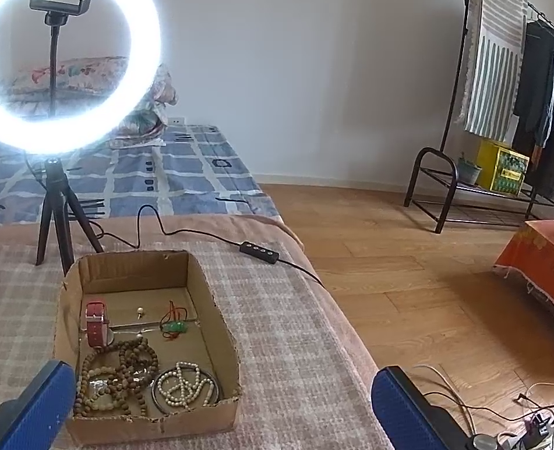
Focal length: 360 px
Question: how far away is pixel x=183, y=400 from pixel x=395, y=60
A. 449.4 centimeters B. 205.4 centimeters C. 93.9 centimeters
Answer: B

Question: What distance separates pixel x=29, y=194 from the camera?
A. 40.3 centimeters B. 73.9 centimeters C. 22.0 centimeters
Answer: B

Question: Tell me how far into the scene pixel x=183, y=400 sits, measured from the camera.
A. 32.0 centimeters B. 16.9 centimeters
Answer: A

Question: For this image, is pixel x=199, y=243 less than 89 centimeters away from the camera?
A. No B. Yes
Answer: B

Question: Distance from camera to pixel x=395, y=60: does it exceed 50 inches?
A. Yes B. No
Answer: A

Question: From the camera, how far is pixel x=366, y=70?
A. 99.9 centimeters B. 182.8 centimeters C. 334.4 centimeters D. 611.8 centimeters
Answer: B

